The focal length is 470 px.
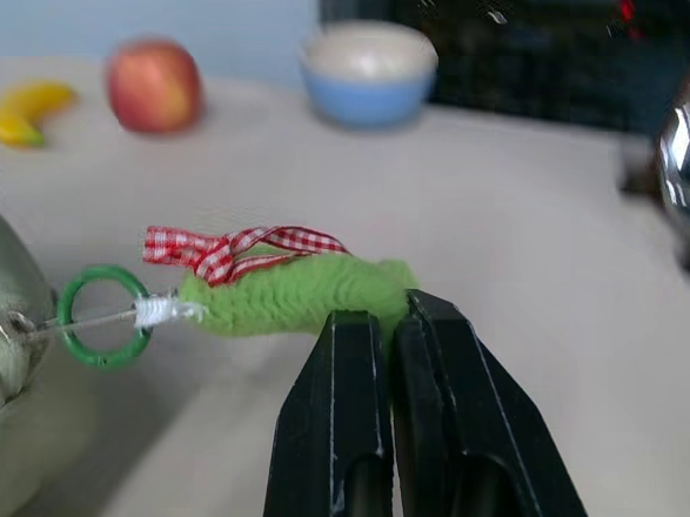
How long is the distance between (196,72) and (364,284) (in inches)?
17.26

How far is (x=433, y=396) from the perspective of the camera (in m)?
0.065

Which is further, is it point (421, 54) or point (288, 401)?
point (421, 54)

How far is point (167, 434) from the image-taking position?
198 millimetres

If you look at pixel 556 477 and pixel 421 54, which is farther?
pixel 421 54

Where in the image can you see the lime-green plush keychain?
(292,296)

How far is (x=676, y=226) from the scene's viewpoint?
0.331 meters

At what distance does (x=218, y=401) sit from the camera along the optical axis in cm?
21.1

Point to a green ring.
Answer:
(99, 329)

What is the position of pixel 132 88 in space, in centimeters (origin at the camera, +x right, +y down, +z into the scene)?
(-19.3, -15.4, 41.7)

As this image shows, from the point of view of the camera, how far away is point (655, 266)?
308 millimetres

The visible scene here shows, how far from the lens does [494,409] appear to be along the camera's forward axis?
0.204 ft

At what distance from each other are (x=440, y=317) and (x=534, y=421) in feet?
0.072

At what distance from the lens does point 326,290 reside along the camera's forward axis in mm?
91

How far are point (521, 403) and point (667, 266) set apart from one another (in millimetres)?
310

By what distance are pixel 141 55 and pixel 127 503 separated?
0.385 meters

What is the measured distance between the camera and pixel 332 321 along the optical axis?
7.9 cm

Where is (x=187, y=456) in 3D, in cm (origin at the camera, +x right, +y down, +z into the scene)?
(-6.6, 8.3, 19.2)

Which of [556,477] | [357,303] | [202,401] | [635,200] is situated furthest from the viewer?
[635,200]
